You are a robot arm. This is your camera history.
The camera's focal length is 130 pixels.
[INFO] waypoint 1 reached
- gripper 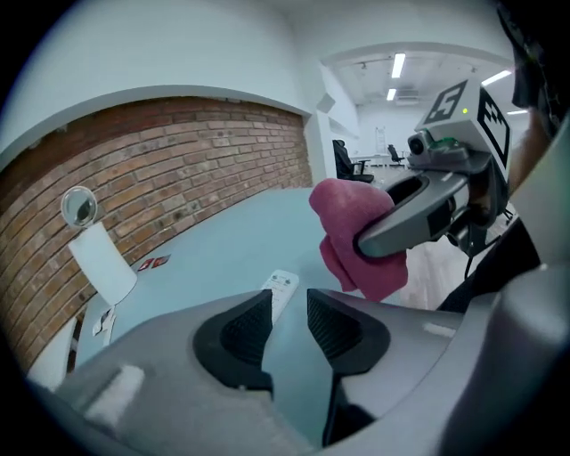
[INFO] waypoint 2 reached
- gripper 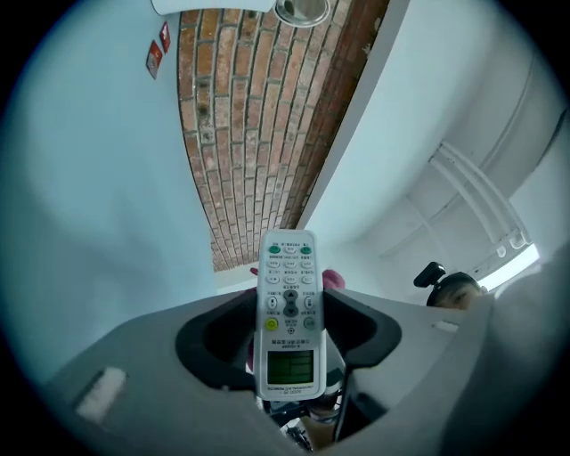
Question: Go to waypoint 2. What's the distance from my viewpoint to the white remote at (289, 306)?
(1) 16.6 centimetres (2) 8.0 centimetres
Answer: (2) 8.0 centimetres

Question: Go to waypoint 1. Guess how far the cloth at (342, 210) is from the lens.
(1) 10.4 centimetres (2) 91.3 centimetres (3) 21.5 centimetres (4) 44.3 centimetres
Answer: (1) 10.4 centimetres

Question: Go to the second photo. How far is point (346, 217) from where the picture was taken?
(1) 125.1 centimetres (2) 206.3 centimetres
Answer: (1) 125.1 centimetres

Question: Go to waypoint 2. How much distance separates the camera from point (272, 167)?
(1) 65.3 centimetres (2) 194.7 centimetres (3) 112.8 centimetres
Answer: (1) 65.3 centimetres

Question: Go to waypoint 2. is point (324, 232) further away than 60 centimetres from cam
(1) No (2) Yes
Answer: (2) Yes

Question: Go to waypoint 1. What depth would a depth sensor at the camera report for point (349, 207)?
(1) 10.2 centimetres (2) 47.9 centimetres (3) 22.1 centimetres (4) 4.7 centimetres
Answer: (1) 10.2 centimetres

